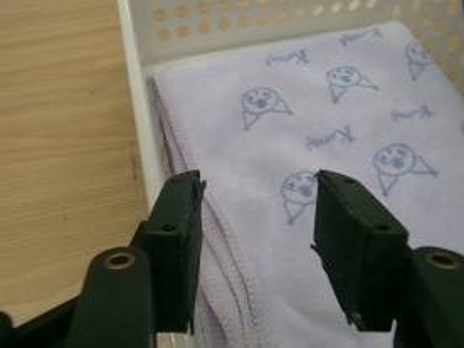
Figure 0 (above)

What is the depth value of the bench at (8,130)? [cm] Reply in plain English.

24 centimeters.

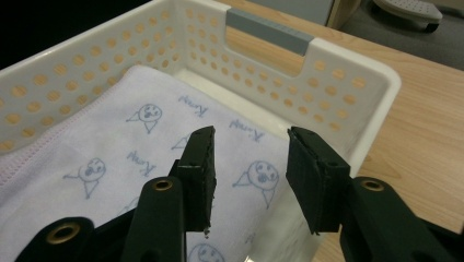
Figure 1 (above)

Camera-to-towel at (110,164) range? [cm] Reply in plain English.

It's 17 centimeters away.

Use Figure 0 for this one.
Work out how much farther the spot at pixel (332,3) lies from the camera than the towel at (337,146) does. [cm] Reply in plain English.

8 centimeters more distance.

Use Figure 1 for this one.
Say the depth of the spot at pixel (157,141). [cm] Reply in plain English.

Looks like 18 centimeters.

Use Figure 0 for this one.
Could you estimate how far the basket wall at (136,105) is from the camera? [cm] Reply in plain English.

The camera is 14 centimeters from the basket wall at (136,105).

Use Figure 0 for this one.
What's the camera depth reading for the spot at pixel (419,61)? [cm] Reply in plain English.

22 centimeters, roughly.

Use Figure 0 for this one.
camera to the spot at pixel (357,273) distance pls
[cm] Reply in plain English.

I'd estimate 8 centimeters.

